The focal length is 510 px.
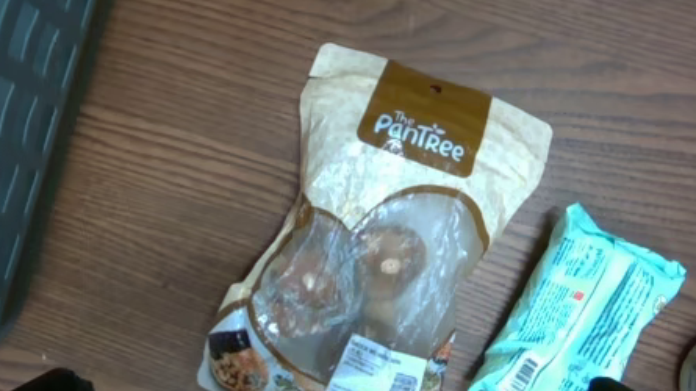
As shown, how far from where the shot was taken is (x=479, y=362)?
0.31 m

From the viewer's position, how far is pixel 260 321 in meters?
0.28

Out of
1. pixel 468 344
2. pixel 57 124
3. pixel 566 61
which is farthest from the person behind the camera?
pixel 566 61

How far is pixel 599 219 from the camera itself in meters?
0.32

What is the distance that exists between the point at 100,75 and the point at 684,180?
1.237 feet

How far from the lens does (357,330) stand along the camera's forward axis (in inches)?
11.01

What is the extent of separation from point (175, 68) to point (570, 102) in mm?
252

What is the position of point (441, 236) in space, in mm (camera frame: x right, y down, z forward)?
(53, 24, 287)

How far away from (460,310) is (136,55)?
0.26m

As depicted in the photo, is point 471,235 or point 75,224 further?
point 75,224

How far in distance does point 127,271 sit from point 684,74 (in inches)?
14.75

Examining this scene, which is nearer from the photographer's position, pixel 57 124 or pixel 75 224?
pixel 57 124

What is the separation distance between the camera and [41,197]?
284 millimetres

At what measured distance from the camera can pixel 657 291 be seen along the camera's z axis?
0.28 metres

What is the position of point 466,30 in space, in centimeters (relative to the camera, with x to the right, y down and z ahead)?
(7.6, -10.5, 33.3)

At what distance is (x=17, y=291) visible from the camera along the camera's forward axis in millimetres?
292

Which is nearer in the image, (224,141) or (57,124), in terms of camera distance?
(57,124)

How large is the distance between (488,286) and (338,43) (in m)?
0.18

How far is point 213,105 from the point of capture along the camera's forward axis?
1.063 feet

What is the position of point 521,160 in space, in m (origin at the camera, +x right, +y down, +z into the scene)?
(0.103, -0.021, 0.305)

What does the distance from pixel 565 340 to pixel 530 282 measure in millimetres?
37

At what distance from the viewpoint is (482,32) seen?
13.10 inches

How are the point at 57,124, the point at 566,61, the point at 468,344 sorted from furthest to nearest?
1. the point at 566,61
2. the point at 468,344
3. the point at 57,124
